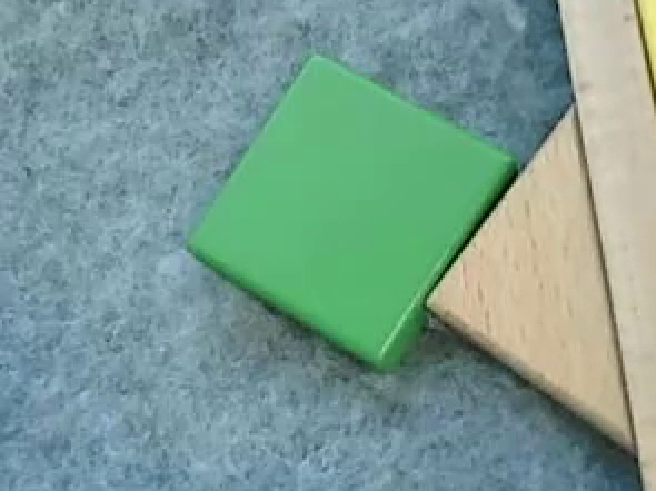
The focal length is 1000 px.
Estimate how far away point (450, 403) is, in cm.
14.3
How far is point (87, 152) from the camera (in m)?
0.17
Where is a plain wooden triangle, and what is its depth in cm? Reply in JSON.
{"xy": [523, 289], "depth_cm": 13.4}
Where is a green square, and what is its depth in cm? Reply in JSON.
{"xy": [356, 196], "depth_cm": 14.0}
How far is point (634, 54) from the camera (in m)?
0.13
